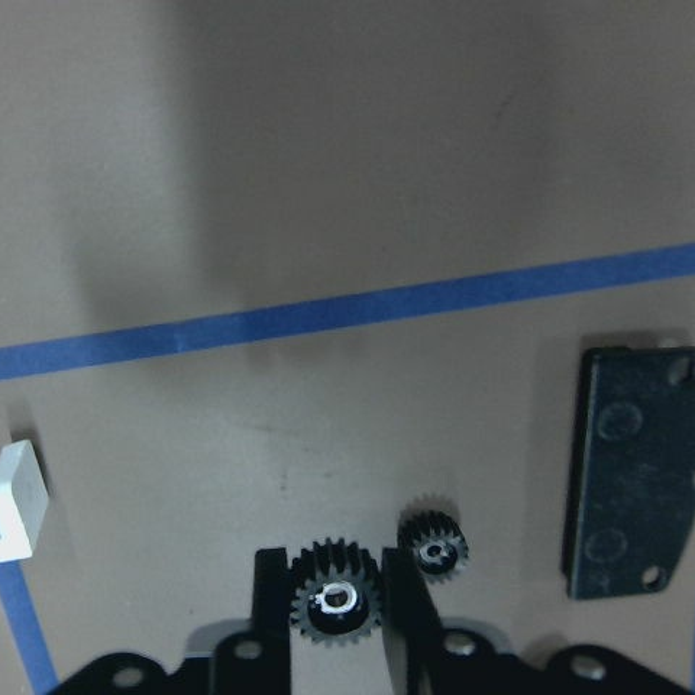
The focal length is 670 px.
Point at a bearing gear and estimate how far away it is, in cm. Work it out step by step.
Pixel: (338, 578)
Edges: (335, 542), (335, 642)
Apparent size = 642 − 542 = 100 px
Physical size ≈ 2.2 cm
Distance from the camera = focal length × physical size ÷ apparent size = 670 × 2.2 ÷ 100 = 14.7 cm
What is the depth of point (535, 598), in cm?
24.0
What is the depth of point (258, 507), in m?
0.222
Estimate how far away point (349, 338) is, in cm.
20.4
